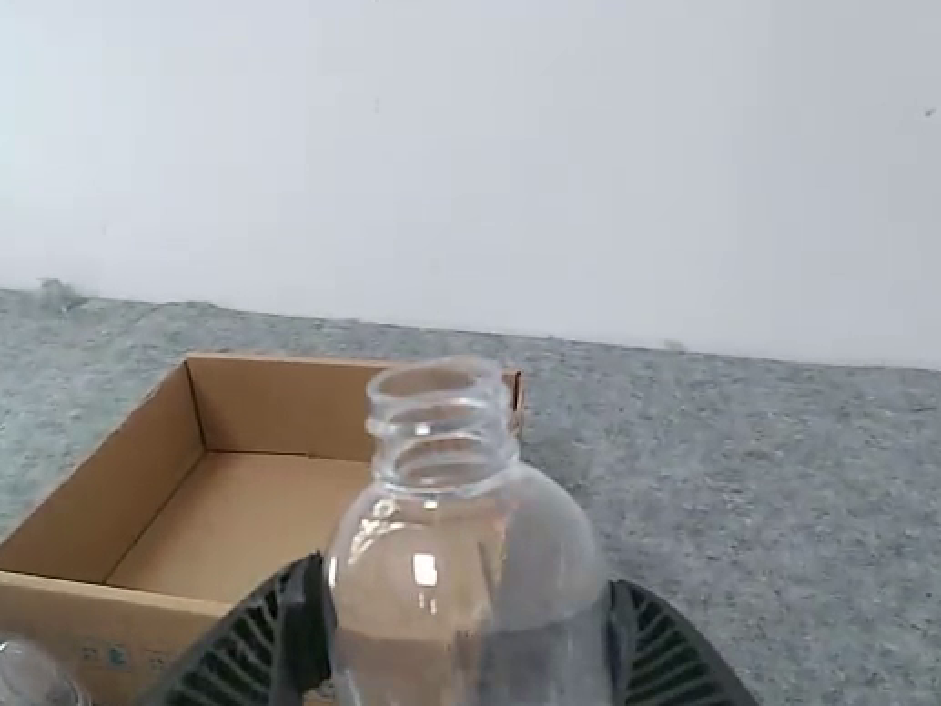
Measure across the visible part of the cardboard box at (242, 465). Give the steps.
Physical size ≈ 15.5 cm
Endpoints: (53, 653), (348, 361)
Size in the image = sqrt((348 - 53)^2 + (653 - 361)^2) = 415 px
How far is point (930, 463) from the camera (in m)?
0.335
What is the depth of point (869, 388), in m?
0.389
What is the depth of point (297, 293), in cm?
49.6
